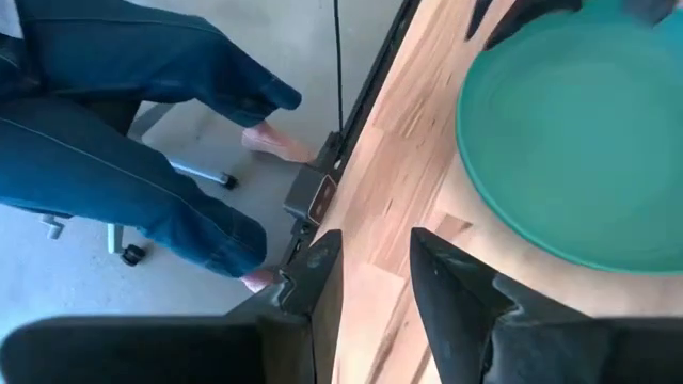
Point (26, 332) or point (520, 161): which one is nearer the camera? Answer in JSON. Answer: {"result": "point (26, 332)"}
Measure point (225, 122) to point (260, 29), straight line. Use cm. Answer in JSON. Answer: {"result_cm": 36.8}
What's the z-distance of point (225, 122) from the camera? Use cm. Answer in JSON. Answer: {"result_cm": 112.5}
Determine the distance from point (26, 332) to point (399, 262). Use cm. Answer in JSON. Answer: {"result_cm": 31.1}
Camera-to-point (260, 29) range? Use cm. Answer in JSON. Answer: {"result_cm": 121.6}
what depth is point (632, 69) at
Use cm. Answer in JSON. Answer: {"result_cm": 32.8}
